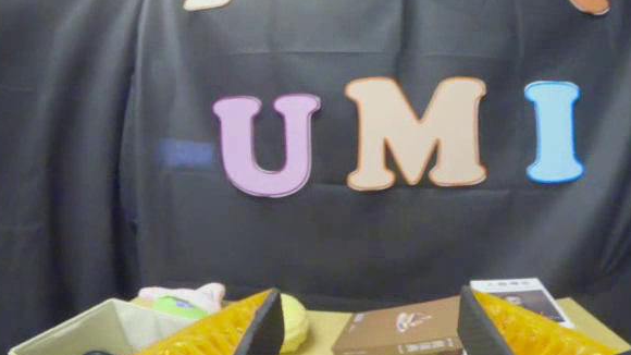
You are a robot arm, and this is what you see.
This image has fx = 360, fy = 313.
Input: Let me check the distance from the point at 199,58 to the point at 287,293. (Unit: m) Answer in JSON.
Output: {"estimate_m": 0.814}
Input: Tell me the distance between the camera and the point at 287,293. (Unit: m) Answer in JSON.
Output: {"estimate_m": 0.947}
Input: Which is nearer in depth, the point at 199,58 or the point at 415,56? Answer in JSON.
Output: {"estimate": "point at 415,56"}
